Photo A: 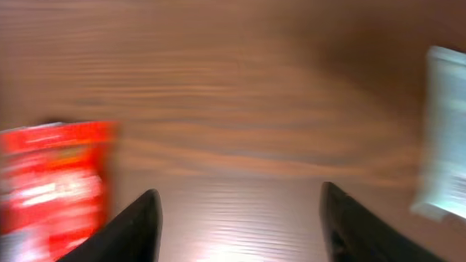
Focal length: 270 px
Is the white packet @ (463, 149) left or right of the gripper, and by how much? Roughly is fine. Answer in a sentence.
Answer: The sideways correction needed to align the end effector with the white packet @ (463, 149) is 183 mm to the right.
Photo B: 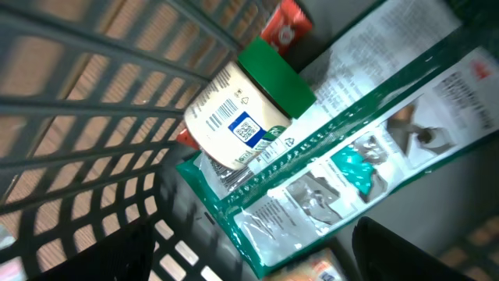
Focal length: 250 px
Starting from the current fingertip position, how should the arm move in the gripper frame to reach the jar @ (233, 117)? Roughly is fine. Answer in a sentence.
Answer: Getting the fingertips onto the jar @ (233, 117) requires moving 11 mm to the left, 11 mm up and 89 mm forward.
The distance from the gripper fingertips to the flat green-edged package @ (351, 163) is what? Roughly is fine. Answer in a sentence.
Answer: Measured at the fingertips, my distance to the flat green-edged package @ (351, 163) is 146 mm.
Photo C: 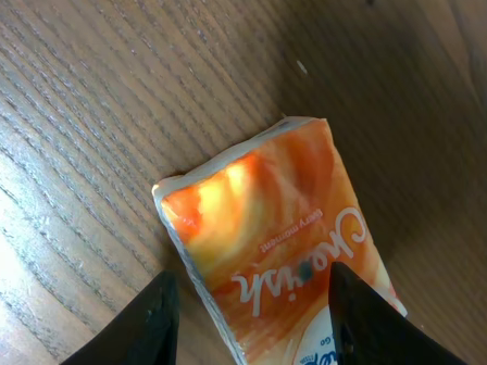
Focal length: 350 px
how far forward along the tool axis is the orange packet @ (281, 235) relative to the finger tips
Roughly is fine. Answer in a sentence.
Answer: Depth-wise, along the approach, the orange packet @ (281, 235) lies in front of the fingers by 7 mm.
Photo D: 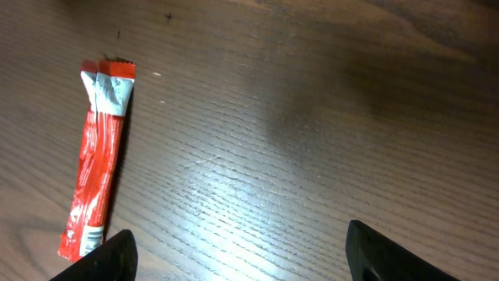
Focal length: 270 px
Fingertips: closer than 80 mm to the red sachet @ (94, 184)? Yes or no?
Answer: no
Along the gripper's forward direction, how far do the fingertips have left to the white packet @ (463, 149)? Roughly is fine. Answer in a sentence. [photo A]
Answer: Along the tool axis, the white packet @ (463, 149) sits beyond the tool tip by 112 mm.
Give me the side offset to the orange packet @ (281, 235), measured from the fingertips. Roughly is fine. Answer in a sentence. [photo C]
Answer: The TCP must translate sideways to align with the orange packet @ (281, 235), by 10 mm to the right.
